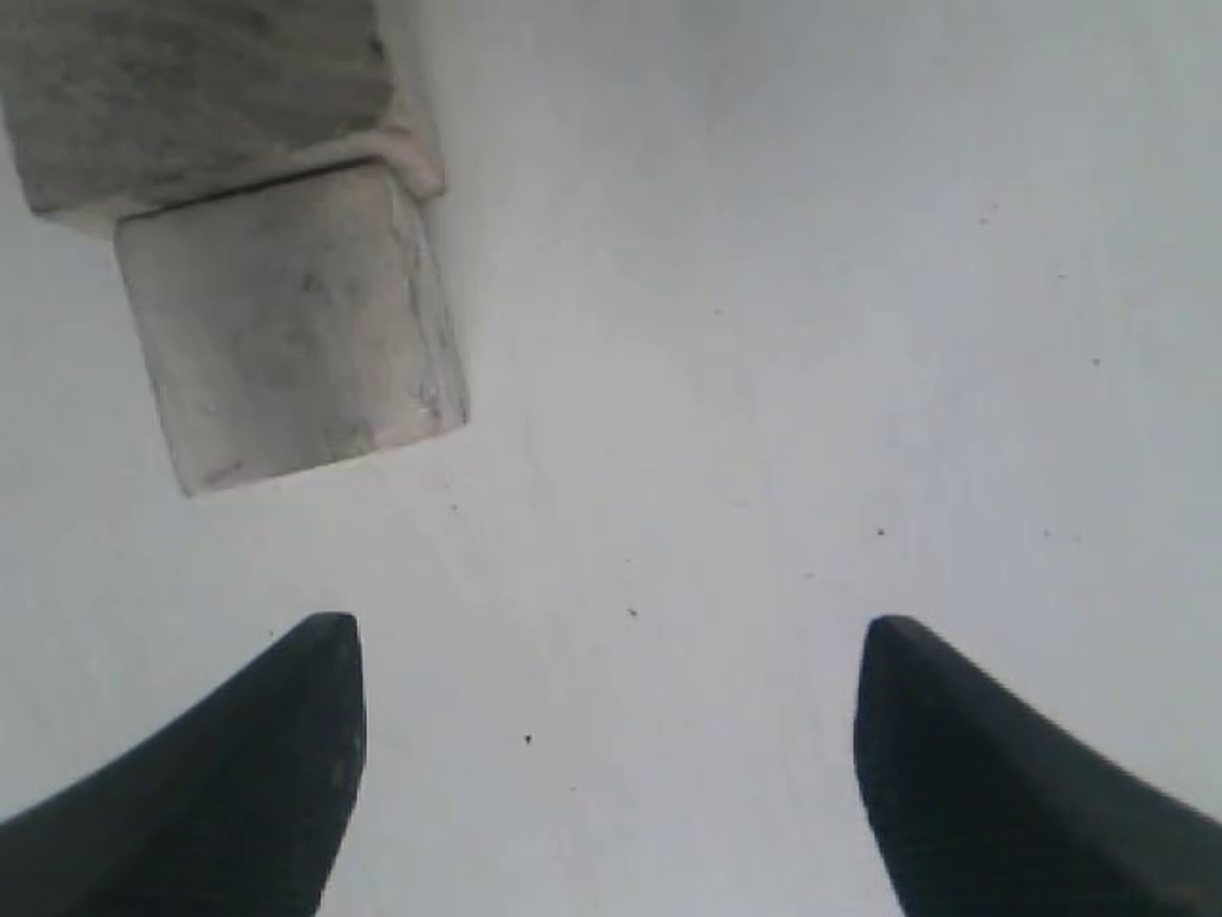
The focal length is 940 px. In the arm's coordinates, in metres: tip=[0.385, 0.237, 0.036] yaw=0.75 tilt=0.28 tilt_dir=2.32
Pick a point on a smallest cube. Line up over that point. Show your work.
Smallest cube: at (294, 321)
Spot straight below the gripper: (599, 566)
Gap right in the image: about -0.043 m
Gap up in the image: about 0.043 m
Image right, in the arm's axes = (cos(yaw), sin(yaw)) = (cos(0.75), sin(0.75)) = (0.732, 0.682)
Image up, in the arm's axes = (-sin(yaw), cos(yaw)) = (-0.682, 0.732)
Move = gap right * image right + gap up * image up = -0.043 * (0.732, 0.682) + 0.043 * (-0.682, 0.732) = (-0.061, 0.002) m
Goal = tip + move = (0.385, 0.237) + (-0.061, 0.002) = (0.324, 0.239) m
Length of the move = sqrt((-0.061)^2 + 0.002^2) = 0.061 m
Lined up already (within 0.02 m)? 0.061 >= 0.02, so no
